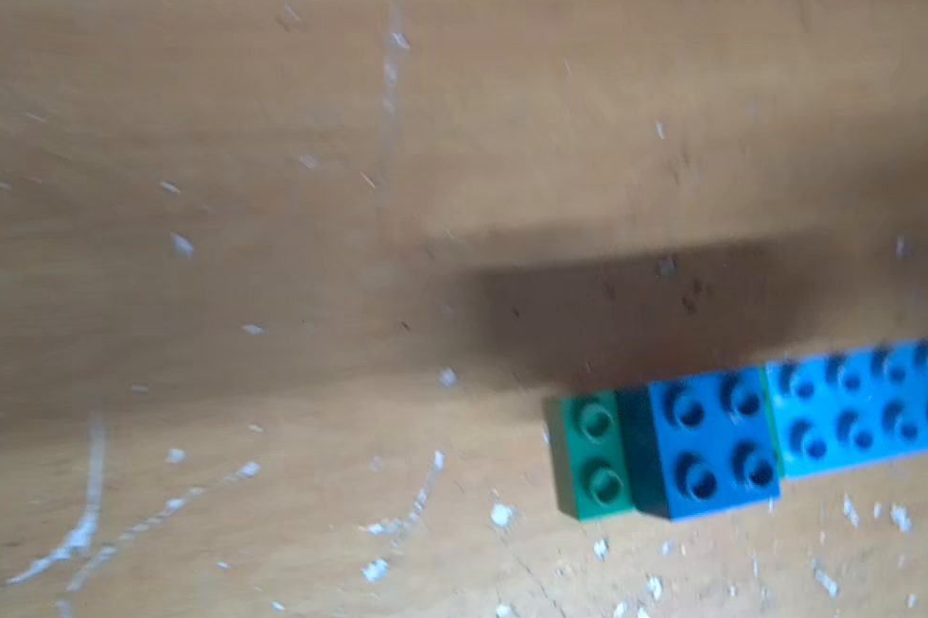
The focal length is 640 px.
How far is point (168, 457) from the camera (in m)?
0.22
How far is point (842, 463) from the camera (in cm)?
18.1
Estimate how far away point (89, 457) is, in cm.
21.6
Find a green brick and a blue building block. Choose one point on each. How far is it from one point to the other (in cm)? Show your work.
Green brick: at (582, 418), depth ≈ 17.1 cm
Blue building block: at (866, 405), depth ≈ 18.3 cm
Offset in the image plane ≈ 8.3 cm
Depth offset = 18.3 - 17.1 = 1.2 cm
Straight-line distance = √(offset in the image plane² + depth offset²) = √(8.3² + 1.2²) = 8.4 cm
